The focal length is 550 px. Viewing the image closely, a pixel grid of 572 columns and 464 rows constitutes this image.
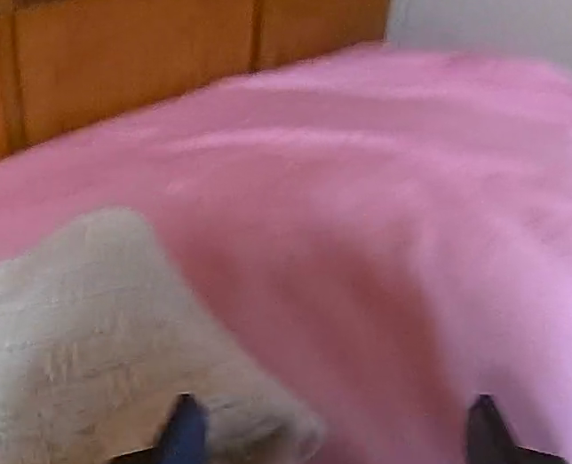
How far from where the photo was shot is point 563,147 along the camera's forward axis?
52.9 centimetres

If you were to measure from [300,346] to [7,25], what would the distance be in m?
0.466

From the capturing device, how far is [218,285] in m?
0.346

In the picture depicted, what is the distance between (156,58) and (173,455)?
2.150 feet

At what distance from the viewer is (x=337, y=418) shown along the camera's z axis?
254 mm

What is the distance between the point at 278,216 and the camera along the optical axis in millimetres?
425

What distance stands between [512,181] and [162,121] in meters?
0.371

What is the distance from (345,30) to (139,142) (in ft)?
1.815

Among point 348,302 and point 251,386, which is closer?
point 251,386

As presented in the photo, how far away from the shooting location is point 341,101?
65.5 cm

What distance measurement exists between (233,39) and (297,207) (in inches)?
16.62

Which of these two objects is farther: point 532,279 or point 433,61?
point 433,61

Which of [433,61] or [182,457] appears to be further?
[433,61]

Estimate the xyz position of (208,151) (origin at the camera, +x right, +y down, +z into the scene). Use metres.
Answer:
(-0.076, -0.079, 0.530)

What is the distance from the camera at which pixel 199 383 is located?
0.200 metres

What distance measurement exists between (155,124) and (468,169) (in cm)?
32.9

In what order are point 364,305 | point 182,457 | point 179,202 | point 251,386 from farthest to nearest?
point 179,202
point 364,305
point 251,386
point 182,457

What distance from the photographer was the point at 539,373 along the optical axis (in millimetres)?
285

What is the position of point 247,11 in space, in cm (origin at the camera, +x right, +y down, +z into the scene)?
(-6.0, -32.0, 75.4)

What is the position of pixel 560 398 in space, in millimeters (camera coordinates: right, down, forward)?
(152, 92, 269)

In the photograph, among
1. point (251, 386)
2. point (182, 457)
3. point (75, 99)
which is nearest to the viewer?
point (182, 457)

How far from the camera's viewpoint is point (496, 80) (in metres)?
0.698

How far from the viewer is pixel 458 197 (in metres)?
0.452
